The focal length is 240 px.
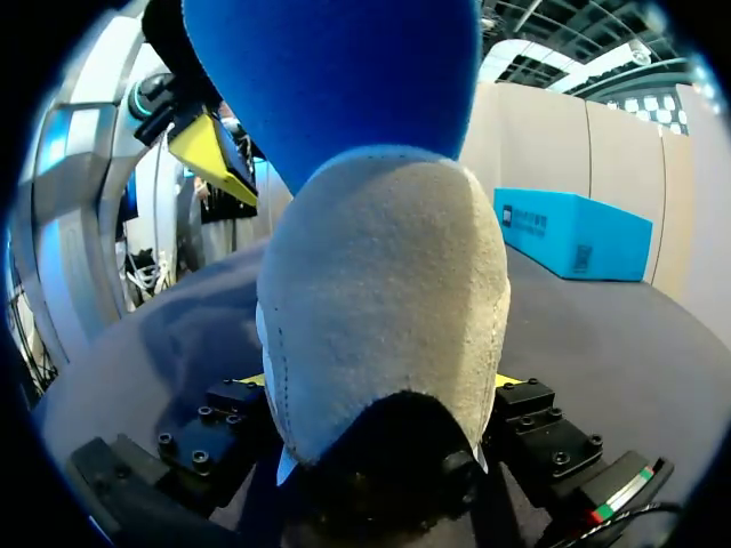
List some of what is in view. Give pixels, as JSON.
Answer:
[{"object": "insole", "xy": [343, 80]}]

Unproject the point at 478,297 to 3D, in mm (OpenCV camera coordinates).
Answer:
(26, 4, 60)

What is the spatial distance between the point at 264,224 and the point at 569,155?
2.581m

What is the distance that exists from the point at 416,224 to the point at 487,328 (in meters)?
0.035

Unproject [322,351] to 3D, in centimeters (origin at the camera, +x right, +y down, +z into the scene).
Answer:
(-1.4, 1.7, 5.6)

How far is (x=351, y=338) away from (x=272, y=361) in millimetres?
26

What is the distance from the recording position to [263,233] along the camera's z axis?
6.203ft

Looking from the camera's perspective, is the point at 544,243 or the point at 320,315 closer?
the point at 320,315

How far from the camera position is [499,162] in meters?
1.506

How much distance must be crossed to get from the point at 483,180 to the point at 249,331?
5.866ft

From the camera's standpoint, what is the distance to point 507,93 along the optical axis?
4.073 feet

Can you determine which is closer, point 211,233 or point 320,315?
point 320,315

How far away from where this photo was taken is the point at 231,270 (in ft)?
1.156

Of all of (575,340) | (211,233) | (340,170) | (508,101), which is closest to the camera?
(340,170)

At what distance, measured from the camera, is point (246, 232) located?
1369 millimetres

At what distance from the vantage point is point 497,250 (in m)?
0.063

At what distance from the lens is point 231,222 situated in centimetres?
124.5

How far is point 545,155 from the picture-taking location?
1333 millimetres
